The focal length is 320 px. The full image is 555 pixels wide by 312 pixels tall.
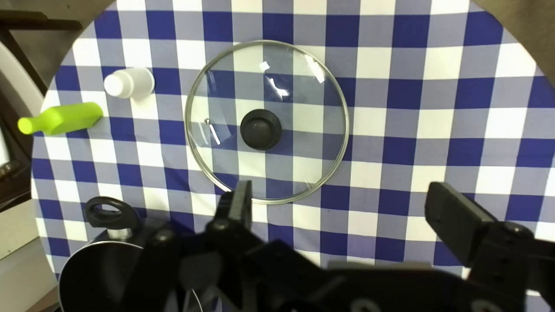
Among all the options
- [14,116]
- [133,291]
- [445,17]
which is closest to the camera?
[133,291]

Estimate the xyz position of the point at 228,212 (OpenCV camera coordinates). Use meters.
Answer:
(-0.019, 0.021, 0.124)

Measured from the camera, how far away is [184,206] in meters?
0.55

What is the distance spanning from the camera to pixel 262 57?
44.9cm

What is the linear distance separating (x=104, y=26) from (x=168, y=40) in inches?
4.06

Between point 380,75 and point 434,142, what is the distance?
0.12 metres

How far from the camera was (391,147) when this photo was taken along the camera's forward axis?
17.97 inches

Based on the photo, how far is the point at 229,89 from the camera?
1.546 feet

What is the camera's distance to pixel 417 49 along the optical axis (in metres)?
0.41

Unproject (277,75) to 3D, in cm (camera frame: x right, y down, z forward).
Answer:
(-0.1, -11.7, 45.2)

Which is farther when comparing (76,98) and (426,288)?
(76,98)

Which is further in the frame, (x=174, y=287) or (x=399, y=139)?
(x=399, y=139)

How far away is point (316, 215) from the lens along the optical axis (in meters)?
0.51

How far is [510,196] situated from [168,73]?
0.53 meters

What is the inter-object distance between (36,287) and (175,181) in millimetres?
965

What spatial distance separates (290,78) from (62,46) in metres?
1.23

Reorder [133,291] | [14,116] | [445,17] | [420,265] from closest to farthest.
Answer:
[133,291] → [445,17] → [420,265] → [14,116]

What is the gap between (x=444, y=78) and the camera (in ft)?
1.38

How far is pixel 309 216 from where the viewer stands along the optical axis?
0.51m

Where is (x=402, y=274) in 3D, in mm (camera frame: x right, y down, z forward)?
(36, 35, 94)

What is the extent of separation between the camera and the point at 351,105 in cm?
44.9

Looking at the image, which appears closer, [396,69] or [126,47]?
[396,69]

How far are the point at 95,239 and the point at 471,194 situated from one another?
55.3 cm
